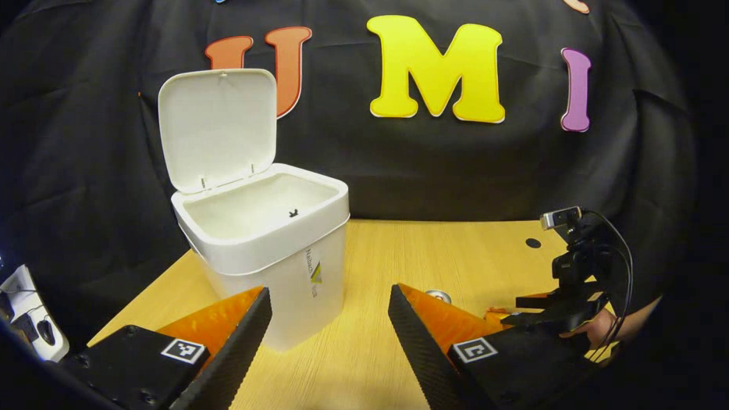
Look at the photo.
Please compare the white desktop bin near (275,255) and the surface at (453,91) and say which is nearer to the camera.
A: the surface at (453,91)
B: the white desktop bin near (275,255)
B
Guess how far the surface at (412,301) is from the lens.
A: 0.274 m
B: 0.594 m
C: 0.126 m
C
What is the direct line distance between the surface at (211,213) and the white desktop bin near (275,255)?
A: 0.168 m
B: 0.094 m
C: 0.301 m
A
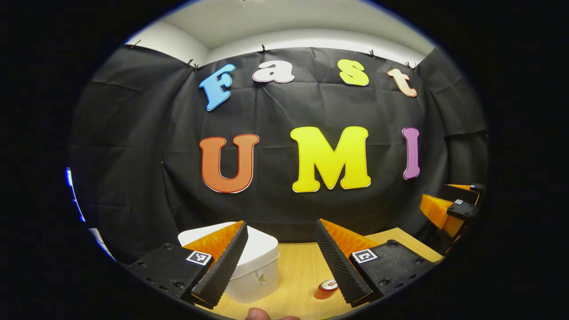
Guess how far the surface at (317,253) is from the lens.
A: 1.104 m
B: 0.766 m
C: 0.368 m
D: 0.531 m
D
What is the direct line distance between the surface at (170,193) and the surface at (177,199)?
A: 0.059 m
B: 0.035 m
A
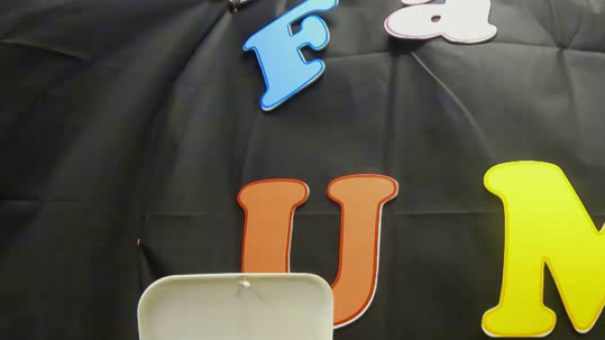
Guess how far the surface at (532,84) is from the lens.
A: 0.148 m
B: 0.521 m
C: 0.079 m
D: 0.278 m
B
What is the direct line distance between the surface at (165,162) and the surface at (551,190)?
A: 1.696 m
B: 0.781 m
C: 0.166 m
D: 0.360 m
B
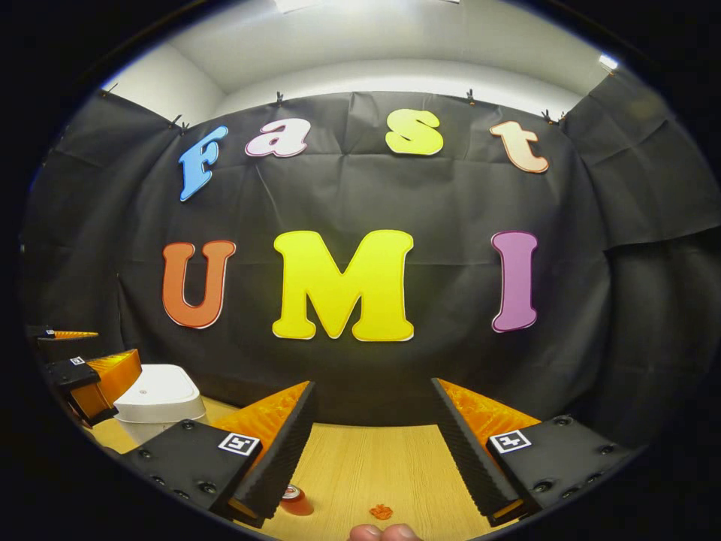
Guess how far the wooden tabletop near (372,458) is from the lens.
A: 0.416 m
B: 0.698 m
A
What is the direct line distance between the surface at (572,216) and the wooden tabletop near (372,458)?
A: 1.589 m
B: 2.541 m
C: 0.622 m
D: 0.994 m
D
